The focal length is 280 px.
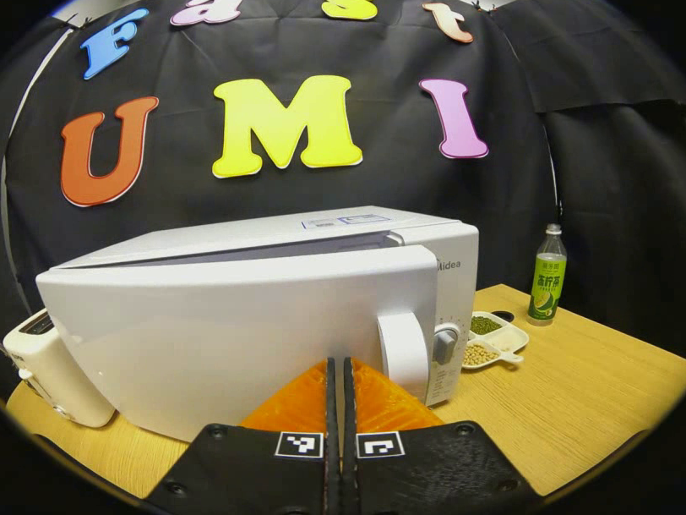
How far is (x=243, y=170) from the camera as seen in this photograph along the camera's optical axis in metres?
0.533

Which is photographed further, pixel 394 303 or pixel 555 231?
pixel 555 231

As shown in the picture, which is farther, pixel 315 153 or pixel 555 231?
pixel 315 153

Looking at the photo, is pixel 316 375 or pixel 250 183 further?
pixel 250 183

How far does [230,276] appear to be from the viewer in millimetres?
126

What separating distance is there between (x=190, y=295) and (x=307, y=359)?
0.075m

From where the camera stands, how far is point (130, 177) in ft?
1.450

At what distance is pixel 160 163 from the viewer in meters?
0.467

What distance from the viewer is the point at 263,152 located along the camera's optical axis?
1.773 feet

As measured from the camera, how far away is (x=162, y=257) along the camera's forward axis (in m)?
0.163

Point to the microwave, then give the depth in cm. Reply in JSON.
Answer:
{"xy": [248, 309], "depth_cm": 12.9}

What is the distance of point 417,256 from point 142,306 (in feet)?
0.521

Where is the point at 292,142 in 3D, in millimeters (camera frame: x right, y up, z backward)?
(-115, 293, -551)

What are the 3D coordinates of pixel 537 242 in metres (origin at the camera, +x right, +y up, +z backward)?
(0.618, 0.047, -0.696)

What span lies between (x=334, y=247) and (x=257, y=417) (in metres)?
0.139

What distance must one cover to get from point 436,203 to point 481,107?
0.382m

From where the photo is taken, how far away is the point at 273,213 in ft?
1.873

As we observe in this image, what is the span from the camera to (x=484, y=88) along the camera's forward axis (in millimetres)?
582
